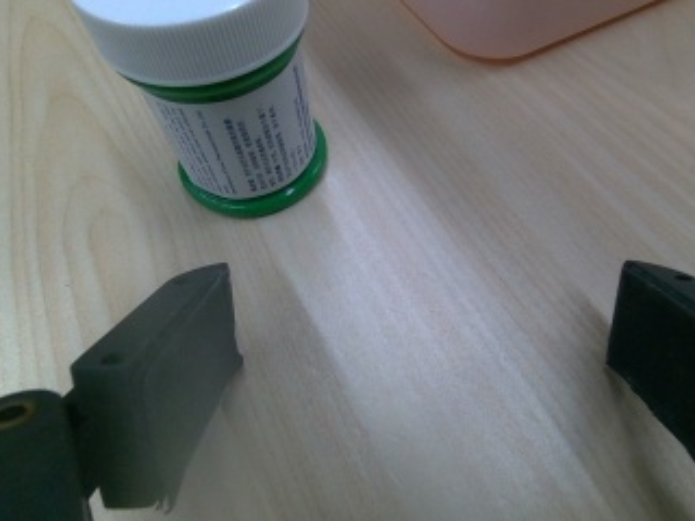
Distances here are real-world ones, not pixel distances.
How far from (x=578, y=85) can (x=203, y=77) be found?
111 millimetres

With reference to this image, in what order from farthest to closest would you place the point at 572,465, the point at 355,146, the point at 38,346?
the point at 355,146
the point at 38,346
the point at 572,465

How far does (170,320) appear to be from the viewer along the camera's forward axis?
0.07 m

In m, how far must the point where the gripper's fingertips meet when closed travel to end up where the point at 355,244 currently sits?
0.02

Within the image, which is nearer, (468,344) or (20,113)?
(468,344)

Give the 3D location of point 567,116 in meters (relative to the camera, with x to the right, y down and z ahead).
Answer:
(0.063, -0.042, 0.131)

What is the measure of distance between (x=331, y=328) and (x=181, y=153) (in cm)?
5.2

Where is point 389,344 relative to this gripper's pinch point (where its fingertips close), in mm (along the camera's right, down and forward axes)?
(-7, 12, -9)

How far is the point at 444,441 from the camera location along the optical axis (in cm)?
9.2

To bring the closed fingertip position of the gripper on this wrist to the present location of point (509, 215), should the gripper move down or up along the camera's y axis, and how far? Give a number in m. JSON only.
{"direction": "up", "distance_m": 0.018}

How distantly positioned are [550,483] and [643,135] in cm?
9.7

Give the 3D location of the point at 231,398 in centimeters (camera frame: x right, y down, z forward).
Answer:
(-2.4, 2.9, 9.9)

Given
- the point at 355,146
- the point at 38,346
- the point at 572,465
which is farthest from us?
the point at 355,146

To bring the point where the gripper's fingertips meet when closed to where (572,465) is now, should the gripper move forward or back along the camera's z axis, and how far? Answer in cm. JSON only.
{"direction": "back", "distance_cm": 2.3}

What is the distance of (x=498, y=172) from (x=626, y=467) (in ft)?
0.24

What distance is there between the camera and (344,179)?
125mm

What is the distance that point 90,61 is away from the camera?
155mm

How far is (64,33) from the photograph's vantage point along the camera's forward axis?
0.16 metres

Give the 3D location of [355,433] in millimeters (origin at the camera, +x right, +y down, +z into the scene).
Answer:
(2, 34, 94)

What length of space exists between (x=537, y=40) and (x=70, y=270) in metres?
0.14

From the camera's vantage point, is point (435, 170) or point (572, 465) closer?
point (572, 465)

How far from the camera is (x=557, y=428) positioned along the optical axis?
92 mm

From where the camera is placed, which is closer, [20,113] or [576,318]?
[576,318]

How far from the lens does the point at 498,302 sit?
10.6 centimetres

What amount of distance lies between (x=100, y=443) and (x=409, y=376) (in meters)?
0.06

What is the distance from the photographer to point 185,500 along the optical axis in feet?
0.30

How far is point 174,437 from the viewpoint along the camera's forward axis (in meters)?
0.07
